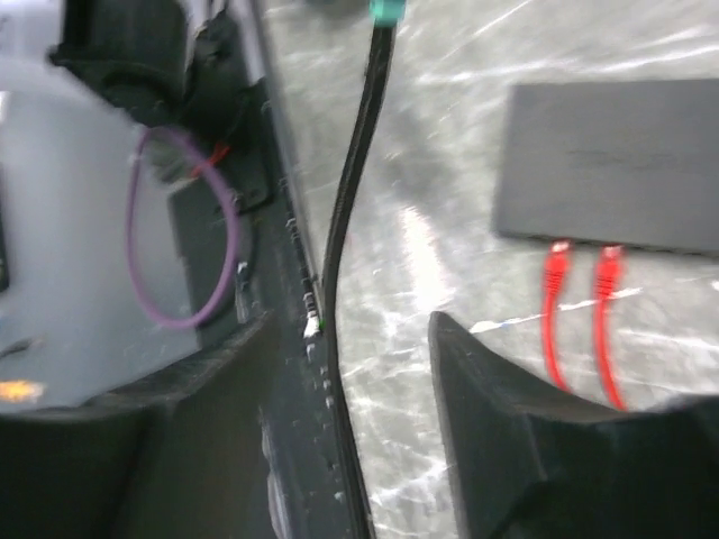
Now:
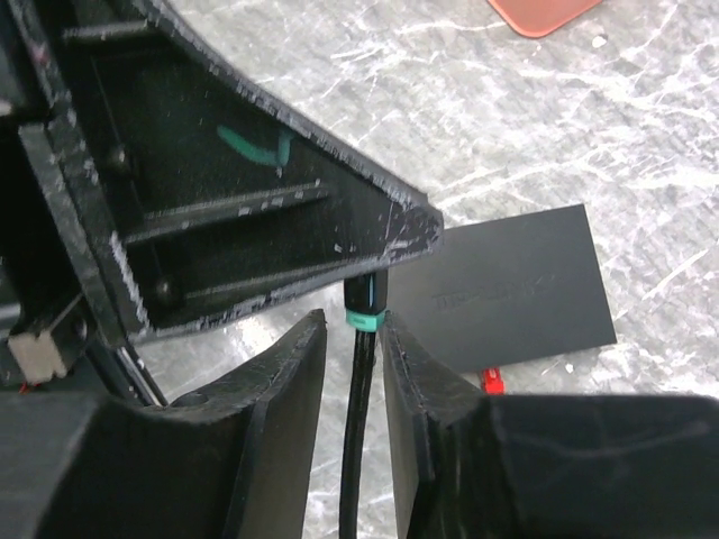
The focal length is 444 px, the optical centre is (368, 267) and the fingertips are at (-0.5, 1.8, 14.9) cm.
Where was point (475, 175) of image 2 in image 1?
[680, 36]
